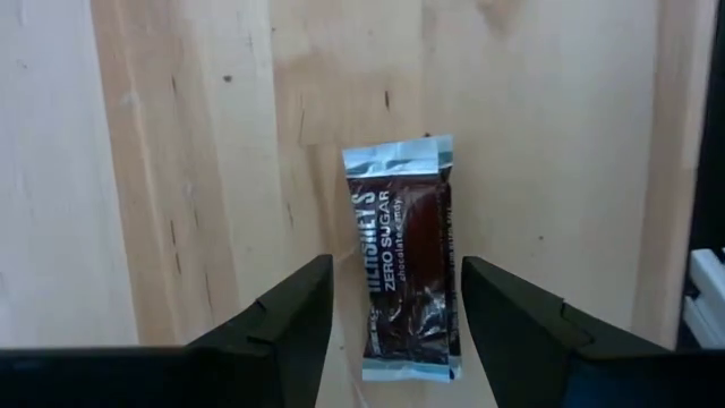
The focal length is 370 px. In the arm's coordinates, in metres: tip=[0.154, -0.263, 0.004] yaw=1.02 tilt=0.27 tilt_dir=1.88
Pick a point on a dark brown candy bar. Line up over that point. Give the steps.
Dark brown candy bar: at (404, 266)
Going straight down, the gripper lands at: (399, 271)
Gap right in the picture ≈ -0.001 m
Gap up in the picture ≈ 0.003 m
Picture right, in the arm's axes = (cos(yaw), sin(yaw)) = (cos(1.02), sin(1.02)) = (0.523, 0.852)
Picture up, in the arm's axes = (-sin(yaw), cos(yaw)) = (-0.852, 0.523)
Move = gap right · picture right + gap up · picture up = -0.001 · (0.523, 0.852) + 0.003 · (-0.852, 0.523) = (-0.003, 0.001) m
New position = tip + move = (0.154, -0.263) + (-0.003, 0.001) = (0.151, -0.262) m
Distance to move = √((-0.003)² + 0.001²) = 0.003 m
Lined up before the move (within 0.02 m)? 0.003 < 0.02, so yes
